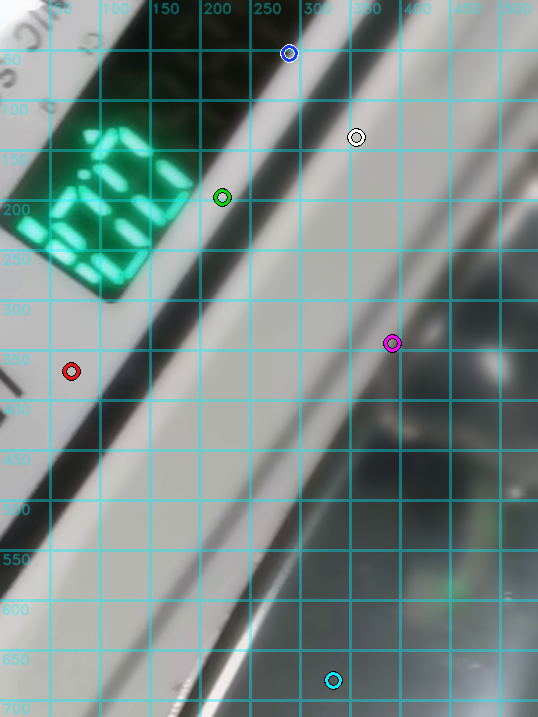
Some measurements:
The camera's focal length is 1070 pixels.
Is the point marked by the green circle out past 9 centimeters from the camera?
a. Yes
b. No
a
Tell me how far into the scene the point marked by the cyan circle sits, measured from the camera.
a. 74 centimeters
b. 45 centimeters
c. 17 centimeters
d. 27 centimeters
c
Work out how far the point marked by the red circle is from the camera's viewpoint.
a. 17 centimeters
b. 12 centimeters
a
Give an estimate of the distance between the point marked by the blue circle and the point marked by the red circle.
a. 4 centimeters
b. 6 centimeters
b
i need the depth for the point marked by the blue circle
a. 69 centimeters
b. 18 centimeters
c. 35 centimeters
b
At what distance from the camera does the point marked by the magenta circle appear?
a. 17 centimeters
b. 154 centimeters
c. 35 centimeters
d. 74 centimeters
a
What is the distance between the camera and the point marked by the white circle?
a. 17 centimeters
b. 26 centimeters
a
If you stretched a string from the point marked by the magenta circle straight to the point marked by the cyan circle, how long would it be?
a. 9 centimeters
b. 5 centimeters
b
